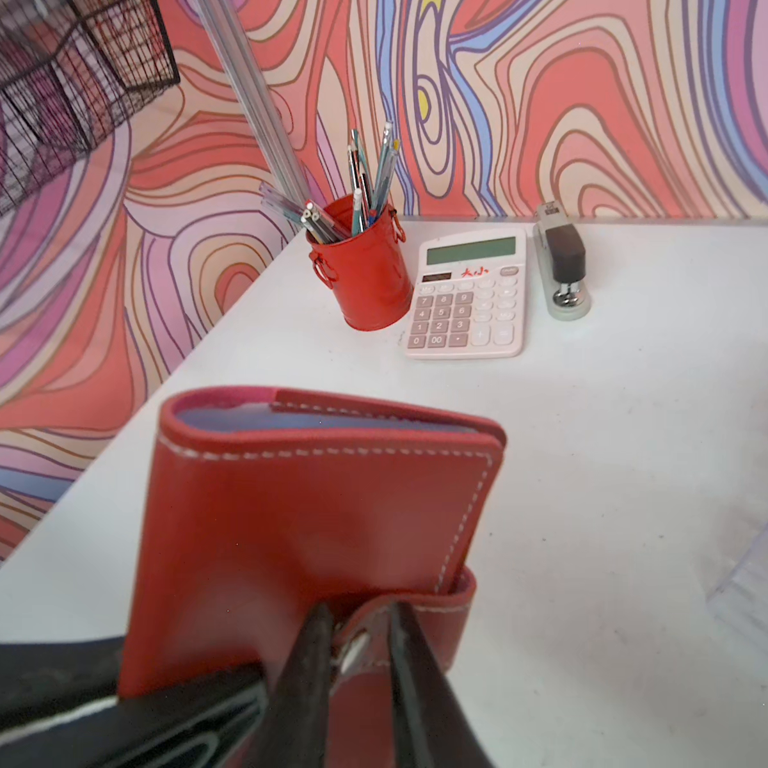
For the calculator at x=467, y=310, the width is 11.6cm.
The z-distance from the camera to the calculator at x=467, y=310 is 44.2cm.
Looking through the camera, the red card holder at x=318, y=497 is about 7.9cm away.
